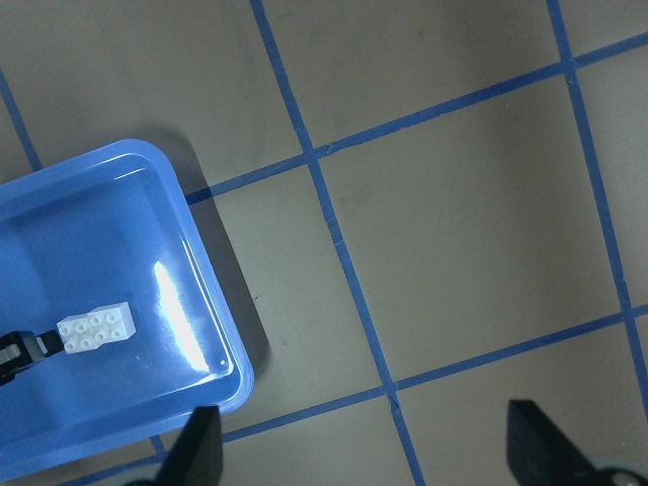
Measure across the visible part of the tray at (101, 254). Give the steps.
Real span ≈ 26.7 cm
Edge pixels: (45, 169), (132, 442)
Apparent span = √((132 − 45)² + (442 − 169)²) = 287 px
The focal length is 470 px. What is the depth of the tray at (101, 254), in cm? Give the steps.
Distance = focal length × real span ÷ apparent span = 470 × 26.7 ÷ 287 = 43.7 cm
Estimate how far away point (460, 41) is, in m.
0.407
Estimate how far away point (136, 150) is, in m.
0.404
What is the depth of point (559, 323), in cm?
45.1
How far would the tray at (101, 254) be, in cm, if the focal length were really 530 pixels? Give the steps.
Distance = focal length × real span ÷ apparent span = 530 × 26.7 ÷ 287 = 49.3 cm
